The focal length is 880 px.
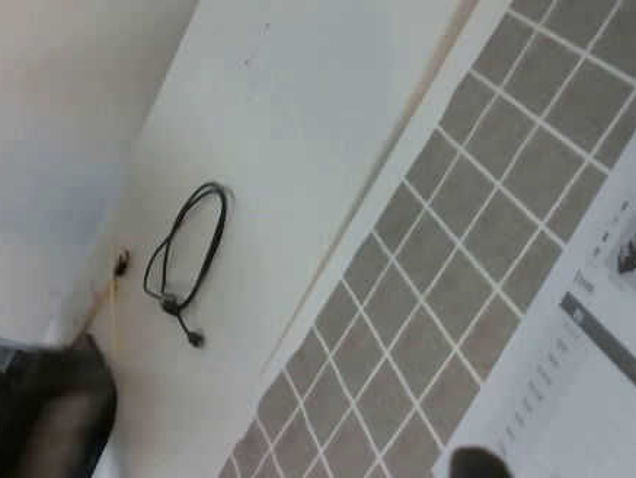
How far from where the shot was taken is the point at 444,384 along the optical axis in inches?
18.61

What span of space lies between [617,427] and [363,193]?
0.314 m

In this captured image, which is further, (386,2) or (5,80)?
(5,80)

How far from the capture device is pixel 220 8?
110.6cm

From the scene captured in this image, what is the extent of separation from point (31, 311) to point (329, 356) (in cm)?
125.3

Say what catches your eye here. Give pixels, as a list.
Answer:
- black cable [182,264]

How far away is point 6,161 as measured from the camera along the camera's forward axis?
4.978 ft

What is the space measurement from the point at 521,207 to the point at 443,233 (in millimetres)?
66

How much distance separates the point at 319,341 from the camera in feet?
1.993

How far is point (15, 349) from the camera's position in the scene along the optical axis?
1740mm

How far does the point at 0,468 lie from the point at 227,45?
0.851 meters

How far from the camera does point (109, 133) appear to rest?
5.013 feet

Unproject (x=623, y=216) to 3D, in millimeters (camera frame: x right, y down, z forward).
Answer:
(138, -10, 397)

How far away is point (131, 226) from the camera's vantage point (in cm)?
110.7

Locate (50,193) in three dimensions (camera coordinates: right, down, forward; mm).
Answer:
(-470, -80, 1573)

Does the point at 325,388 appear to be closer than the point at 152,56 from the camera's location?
Yes

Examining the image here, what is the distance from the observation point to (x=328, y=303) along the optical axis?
617 millimetres
